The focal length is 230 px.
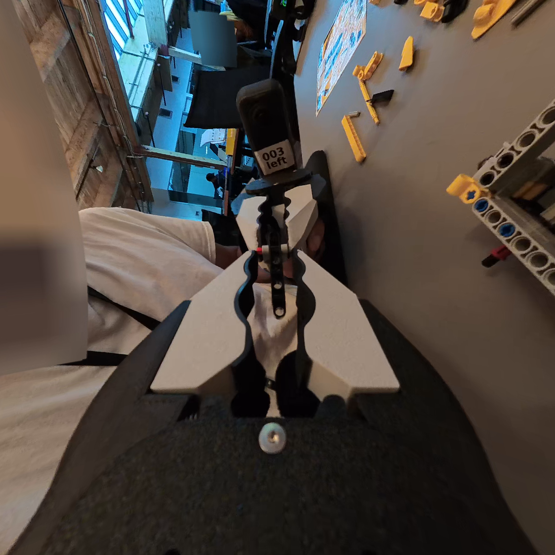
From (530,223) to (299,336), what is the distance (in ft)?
0.343

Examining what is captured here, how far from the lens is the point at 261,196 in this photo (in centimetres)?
22.3

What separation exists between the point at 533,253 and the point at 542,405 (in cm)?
7.8

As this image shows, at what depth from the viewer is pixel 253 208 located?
0.202 m

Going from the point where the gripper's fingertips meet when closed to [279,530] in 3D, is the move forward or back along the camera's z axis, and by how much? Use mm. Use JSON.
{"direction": "back", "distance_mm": 114}

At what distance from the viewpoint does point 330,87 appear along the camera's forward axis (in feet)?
1.178

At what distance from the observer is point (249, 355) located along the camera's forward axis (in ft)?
0.246

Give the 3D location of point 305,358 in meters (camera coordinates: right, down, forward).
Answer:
(0.008, 0.025, 0.071)

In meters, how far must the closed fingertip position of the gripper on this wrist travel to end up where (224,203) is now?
4.045

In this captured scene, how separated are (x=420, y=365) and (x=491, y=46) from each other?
203 mm

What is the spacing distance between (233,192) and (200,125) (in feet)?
10.386

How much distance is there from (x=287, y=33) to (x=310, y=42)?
0.128 m

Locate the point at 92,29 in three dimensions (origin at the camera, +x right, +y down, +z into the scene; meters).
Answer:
(-2.878, -3.851, 3.613)

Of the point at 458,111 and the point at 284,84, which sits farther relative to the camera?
the point at 284,84

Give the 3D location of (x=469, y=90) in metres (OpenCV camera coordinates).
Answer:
(0.126, -0.123, 0.153)

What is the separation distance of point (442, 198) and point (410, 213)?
0.094 feet

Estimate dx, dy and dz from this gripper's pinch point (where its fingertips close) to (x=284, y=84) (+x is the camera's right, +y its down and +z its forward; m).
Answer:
(0.024, -0.643, 0.641)

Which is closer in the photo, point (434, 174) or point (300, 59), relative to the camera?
point (434, 174)

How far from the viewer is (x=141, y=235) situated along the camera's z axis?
0.387 meters

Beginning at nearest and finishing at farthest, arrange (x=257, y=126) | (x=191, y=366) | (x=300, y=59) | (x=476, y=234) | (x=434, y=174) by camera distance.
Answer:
(x=191, y=366) < (x=476, y=234) < (x=434, y=174) < (x=257, y=126) < (x=300, y=59)

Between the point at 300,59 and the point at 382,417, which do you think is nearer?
the point at 382,417

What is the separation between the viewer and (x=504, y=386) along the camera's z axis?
12.3cm

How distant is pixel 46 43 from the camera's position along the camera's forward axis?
3.161 metres

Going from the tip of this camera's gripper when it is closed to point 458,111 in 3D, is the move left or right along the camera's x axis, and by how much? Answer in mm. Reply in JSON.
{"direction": "right", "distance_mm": 124}

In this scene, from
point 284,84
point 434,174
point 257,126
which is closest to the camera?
point 434,174

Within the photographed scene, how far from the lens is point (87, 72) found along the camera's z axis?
3.991 m

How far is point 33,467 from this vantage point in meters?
0.209
